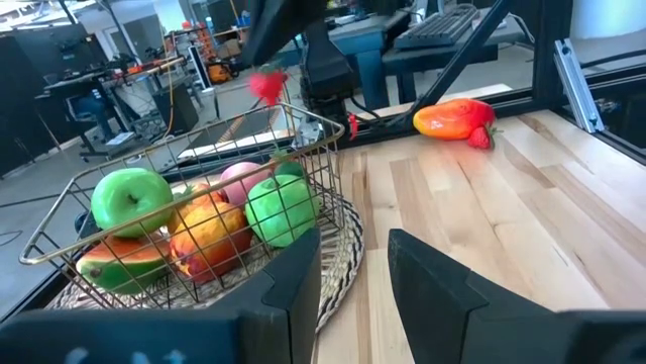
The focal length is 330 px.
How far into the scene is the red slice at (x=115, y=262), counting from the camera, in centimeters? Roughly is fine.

It's roughly 30 centimeters from the lens.

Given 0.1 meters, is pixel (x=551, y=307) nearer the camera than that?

No

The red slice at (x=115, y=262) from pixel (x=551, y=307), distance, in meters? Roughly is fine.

Around 0.37 meters, point to point.

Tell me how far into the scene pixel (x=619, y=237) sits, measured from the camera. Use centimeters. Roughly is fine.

That's 29 centimeters.

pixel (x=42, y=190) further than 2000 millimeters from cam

Yes

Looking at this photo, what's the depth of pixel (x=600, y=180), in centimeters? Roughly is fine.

That's 36 centimeters.

